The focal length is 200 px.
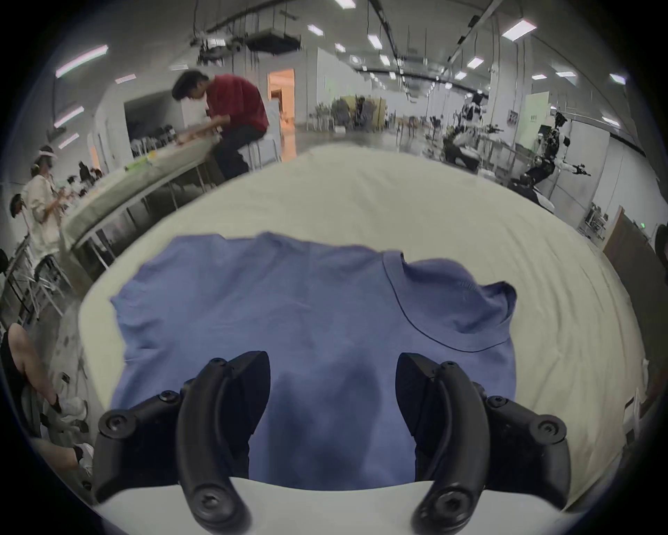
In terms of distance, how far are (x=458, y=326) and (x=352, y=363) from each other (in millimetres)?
109

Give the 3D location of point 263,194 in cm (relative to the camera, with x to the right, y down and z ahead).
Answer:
(-14.8, -15.6, 38.0)

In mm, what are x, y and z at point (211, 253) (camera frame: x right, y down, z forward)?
(-153, -19, 217)

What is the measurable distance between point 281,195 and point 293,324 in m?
0.292

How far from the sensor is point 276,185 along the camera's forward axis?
419 millimetres

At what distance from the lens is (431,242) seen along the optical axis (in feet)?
0.876

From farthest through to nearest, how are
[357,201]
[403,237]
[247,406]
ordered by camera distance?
[357,201] > [403,237] > [247,406]

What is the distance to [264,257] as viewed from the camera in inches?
8.29

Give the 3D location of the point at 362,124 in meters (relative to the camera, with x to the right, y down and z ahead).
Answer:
(0.912, -4.643, 5.229)

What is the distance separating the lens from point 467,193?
474 millimetres

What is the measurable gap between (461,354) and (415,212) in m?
0.268

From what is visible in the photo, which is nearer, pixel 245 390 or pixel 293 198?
pixel 245 390

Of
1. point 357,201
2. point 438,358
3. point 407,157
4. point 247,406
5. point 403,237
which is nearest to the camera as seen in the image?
point 247,406

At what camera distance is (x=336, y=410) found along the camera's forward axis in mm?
115

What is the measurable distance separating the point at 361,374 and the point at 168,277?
0.246 m

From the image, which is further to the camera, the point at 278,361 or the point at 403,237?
the point at 403,237

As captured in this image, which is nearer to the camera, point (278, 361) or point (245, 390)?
point (245, 390)

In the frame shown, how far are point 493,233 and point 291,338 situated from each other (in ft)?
1.347

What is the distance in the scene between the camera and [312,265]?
0.204m

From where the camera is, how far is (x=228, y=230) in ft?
0.902

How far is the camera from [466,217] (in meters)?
0.349

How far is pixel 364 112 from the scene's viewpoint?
4923 millimetres

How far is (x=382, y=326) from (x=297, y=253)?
0.384 ft
